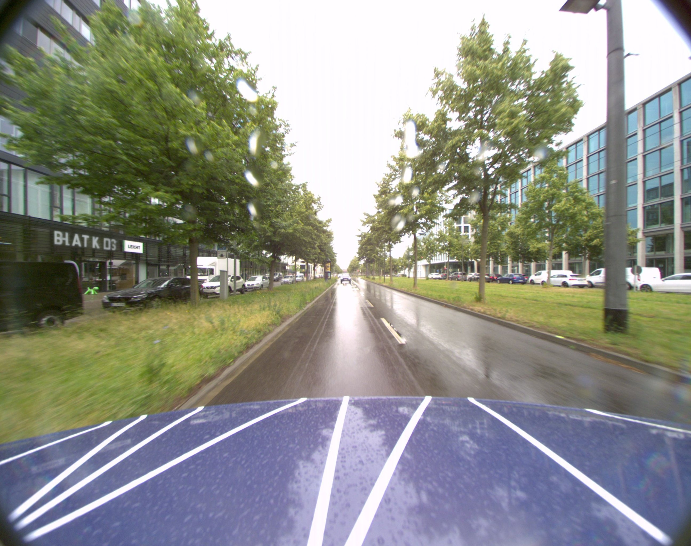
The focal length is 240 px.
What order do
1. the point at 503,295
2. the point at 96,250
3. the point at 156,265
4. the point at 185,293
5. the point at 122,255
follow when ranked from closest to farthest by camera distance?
the point at 185,293 → the point at 503,295 → the point at 96,250 → the point at 122,255 → the point at 156,265

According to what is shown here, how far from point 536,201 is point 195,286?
23969mm

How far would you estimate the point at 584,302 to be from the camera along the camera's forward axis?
33.2 feet

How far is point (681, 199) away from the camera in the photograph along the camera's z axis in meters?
29.1

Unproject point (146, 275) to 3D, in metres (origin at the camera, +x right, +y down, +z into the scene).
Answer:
(-19.44, -0.05, 23.55)

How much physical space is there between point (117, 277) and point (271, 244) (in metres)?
15.5

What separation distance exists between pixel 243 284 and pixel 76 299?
1250cm

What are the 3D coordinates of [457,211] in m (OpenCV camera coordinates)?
(5.10, -2.96, 11.18)

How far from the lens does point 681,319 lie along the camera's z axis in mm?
6629

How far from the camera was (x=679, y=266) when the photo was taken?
96.0 ft

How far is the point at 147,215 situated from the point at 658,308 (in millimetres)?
16299

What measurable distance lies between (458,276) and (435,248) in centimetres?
706

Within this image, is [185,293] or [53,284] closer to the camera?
[53,284]

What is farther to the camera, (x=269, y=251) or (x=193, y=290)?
(x=269, y=251)

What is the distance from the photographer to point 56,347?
15.0ft

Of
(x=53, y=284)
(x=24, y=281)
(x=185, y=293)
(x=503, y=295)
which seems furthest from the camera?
(x=503, y=295)

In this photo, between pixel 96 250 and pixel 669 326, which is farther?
pixel 96 250

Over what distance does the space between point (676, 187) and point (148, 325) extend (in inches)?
2039

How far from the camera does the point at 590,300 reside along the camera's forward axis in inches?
423

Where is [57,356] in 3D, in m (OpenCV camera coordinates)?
(-5.25, 1.47, 4.41)

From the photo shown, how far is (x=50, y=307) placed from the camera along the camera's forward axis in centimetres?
647

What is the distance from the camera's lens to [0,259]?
19.6m

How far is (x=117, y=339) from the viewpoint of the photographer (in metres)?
5.38
